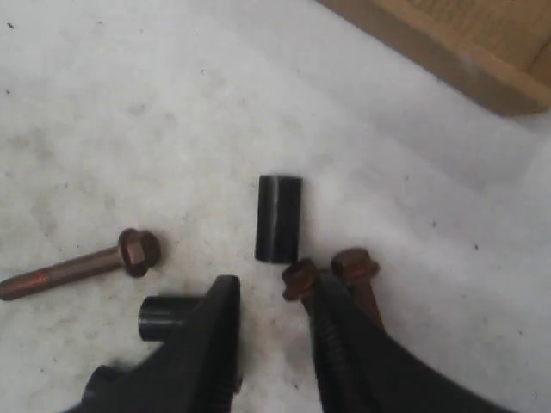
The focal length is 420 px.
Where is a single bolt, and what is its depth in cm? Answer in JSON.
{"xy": [82, 269], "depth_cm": 18.0}
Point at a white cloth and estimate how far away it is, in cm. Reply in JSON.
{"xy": [130, 103], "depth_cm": 18.6}
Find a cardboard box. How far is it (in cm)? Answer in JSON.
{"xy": [448, 52], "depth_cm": 14.0}
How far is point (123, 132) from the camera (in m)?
0.187
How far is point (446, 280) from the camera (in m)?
0.178
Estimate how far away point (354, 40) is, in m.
0.177
